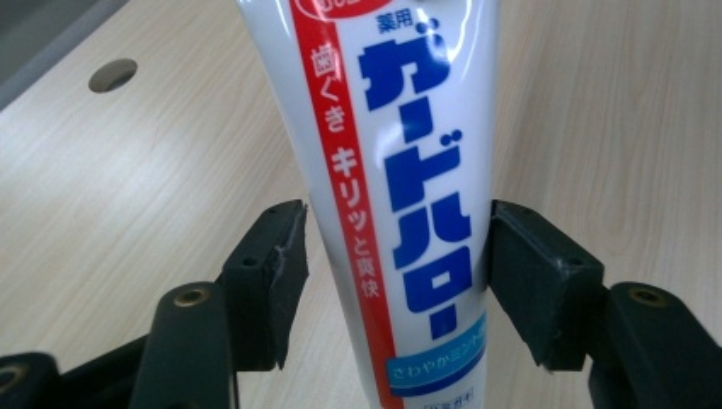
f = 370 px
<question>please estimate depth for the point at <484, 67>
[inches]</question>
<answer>2.7</answer>
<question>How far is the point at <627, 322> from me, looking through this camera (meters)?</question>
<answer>0.062</answer>
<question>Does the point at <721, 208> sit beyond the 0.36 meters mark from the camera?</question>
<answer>No.</answer>
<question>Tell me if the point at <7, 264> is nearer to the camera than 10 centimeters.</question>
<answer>No.</answer>
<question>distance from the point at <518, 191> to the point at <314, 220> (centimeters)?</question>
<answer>13.2</answer>
